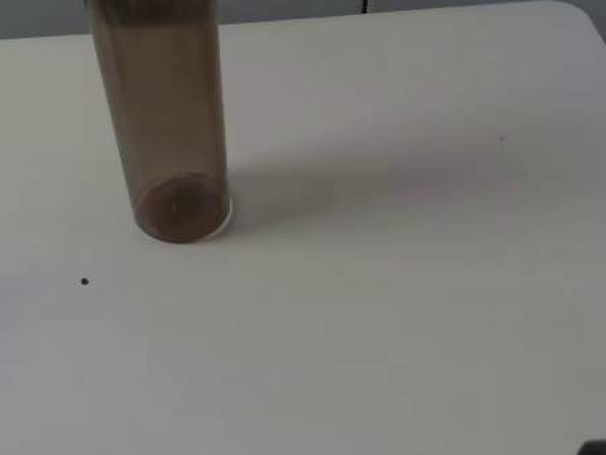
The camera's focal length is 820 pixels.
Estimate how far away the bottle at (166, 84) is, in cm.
42.8
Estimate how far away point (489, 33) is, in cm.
60.8
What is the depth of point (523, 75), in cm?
57.1
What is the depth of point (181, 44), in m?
0.39
